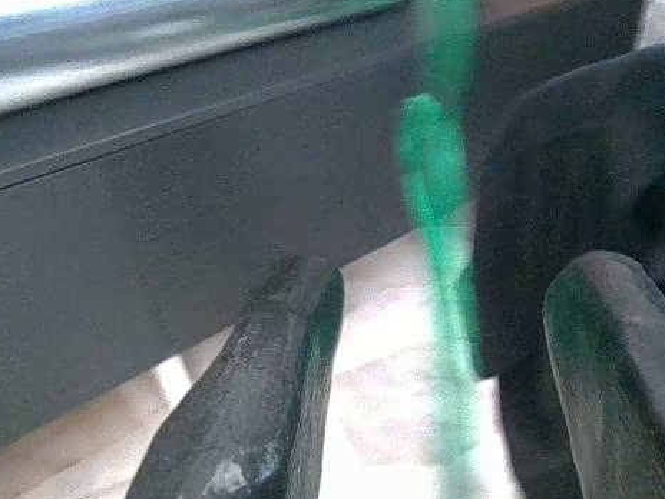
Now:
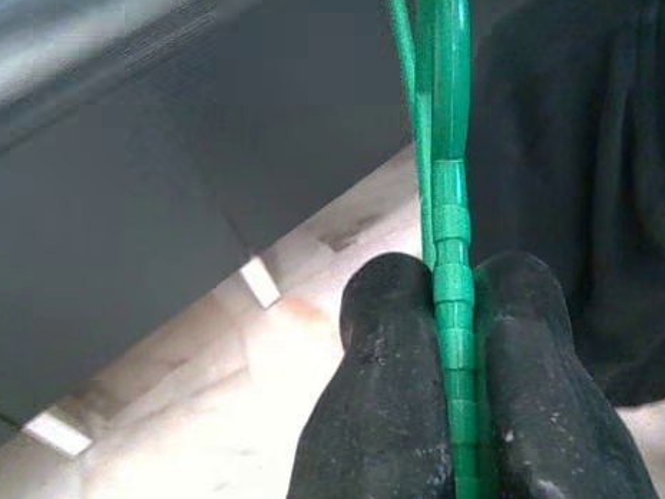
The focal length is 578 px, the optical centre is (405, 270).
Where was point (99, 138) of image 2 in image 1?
[37, 210]
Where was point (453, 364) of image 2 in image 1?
moved
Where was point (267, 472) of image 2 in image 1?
out of view
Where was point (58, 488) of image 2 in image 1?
out of view
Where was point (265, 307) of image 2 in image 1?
hidden
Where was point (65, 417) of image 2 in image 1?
out of view
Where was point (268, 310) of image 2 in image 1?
hidden
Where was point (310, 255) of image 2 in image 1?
hidden
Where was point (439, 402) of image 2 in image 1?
on the gripper
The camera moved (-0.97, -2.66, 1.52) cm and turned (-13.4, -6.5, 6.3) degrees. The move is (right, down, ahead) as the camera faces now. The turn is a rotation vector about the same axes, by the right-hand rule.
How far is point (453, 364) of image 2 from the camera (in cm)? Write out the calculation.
Match in image 1: it moved, so can't triangulate
Depth by eye ≈ 7.8 cm
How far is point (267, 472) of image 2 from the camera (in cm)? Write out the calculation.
Match in image 1: out of view, so can't triangulate
Depth by eye ≈ 83.7 cm
